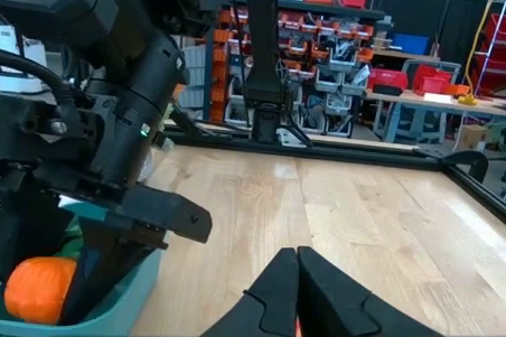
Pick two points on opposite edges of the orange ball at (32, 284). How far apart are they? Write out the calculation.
Actual size ≈ 3.8 cm
Edges: (10, 277), (65, 295)
Size in the image = √((65 - 10)² + (295 - 277)²) = 58 px
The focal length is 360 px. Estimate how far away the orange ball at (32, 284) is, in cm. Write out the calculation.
Distance = focal length · actual size / size in the image = 360 · 3.8 / 58 = 23.6 cm
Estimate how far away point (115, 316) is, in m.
0.225
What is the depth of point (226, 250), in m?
0.394
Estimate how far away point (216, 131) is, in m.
0.736
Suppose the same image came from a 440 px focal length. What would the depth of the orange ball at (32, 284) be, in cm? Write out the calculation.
Distance = focal length · actual size / size in the image = 440 · 3.8 / 58 = 28.8 cm
